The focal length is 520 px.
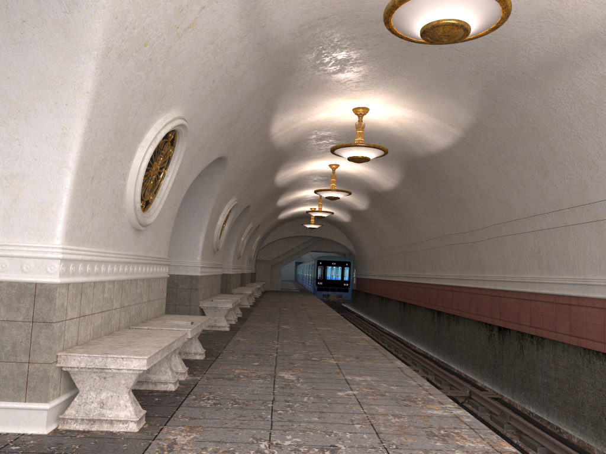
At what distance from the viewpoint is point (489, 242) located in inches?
404

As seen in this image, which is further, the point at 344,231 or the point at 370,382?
the point at 344,231

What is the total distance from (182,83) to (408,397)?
11.8ft

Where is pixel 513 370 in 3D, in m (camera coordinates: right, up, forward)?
(3.75, -2.55, 9.33)

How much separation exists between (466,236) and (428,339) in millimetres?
4546

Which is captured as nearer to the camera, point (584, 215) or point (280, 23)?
point (280, 23)

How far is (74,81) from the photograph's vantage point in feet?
11.0

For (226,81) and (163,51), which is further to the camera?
(226,81)

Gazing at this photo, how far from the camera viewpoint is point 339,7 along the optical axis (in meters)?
5.44

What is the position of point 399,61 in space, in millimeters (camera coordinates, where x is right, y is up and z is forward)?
(1298, 2226, 7039)

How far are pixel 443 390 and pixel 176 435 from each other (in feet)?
23.9

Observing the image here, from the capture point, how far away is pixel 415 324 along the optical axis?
1625 centimetres

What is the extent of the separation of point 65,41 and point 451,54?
4812mm

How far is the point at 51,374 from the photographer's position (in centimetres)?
346

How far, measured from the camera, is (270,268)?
29.7 meters

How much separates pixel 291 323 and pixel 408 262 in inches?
265

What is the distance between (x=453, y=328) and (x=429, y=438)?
9.50m

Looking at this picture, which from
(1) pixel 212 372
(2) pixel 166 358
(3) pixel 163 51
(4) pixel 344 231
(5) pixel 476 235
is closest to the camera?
(3) pixel 163 51

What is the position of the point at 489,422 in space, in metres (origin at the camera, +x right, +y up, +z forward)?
(2.87, -3.00, 8.06)

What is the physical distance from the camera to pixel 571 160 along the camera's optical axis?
676 cm

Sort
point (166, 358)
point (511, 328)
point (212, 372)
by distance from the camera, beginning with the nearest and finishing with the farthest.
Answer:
point (166, 358)
point (212, 372)
point (511, 328)

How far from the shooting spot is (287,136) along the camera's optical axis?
9.98m

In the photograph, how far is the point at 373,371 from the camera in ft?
20.2
